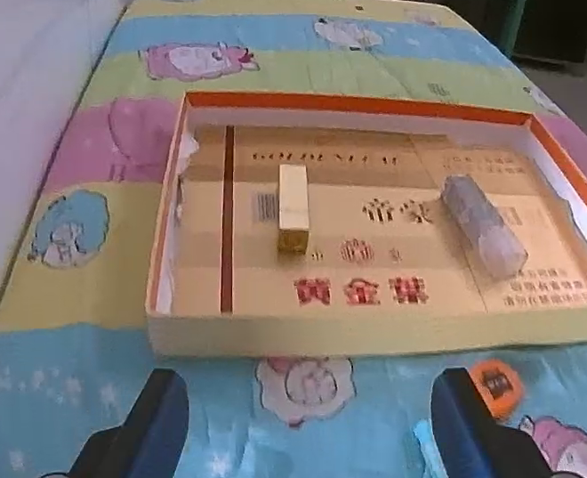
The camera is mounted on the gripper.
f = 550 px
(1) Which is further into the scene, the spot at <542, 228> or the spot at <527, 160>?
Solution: the spot at <527, 160>
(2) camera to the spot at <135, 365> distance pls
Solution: about 256 mm
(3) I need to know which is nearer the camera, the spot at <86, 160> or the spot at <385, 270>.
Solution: the spot at <385, 270>
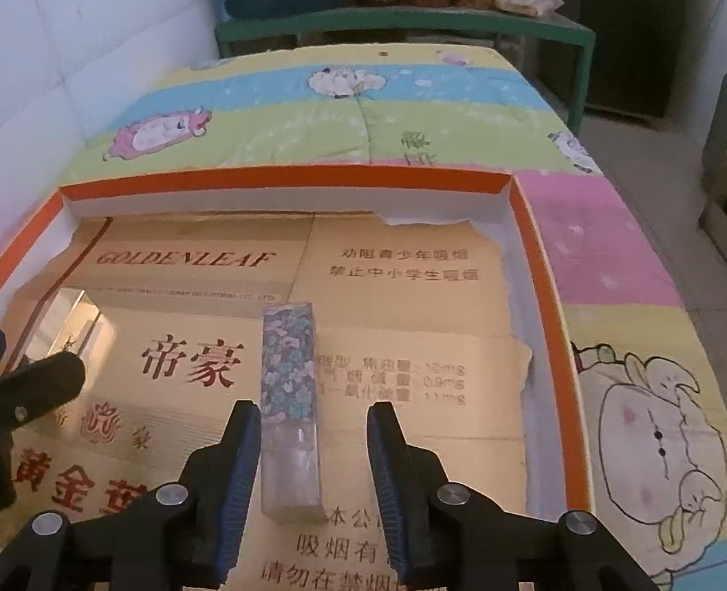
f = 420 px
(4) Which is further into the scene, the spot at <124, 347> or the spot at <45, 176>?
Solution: the spot at <45, 176>
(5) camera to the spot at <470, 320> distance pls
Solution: about 185 mm
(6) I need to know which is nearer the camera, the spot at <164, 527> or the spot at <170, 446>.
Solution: the spot at <164, 527>
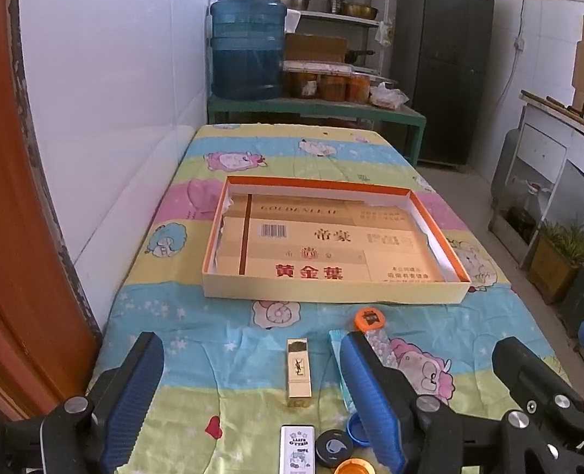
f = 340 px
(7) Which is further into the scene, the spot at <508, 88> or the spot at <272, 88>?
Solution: the spot at <508, 88>
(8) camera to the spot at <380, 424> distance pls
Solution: about 79 mm
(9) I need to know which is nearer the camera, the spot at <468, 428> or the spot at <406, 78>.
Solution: the spot at <468, 428>
